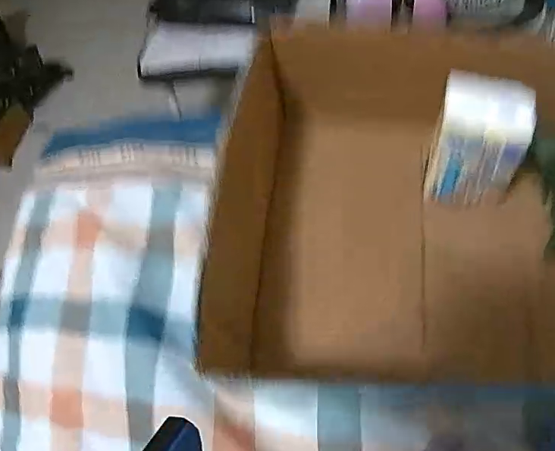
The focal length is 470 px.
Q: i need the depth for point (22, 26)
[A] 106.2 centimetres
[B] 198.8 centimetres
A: [B] 198.8 centimetres
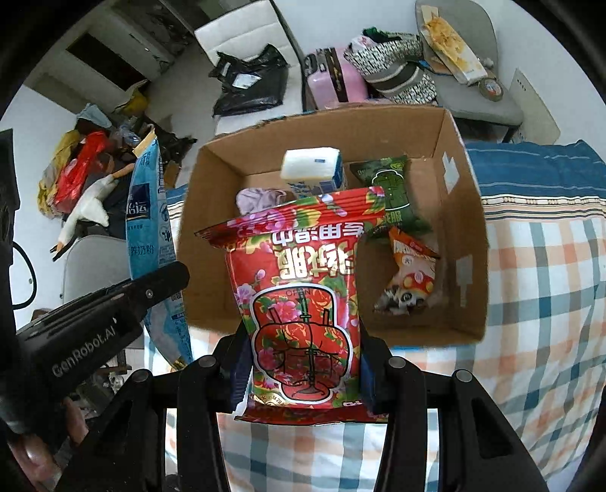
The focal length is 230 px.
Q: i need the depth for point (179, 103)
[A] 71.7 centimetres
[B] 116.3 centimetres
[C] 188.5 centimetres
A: [C] 188.5 centimetres
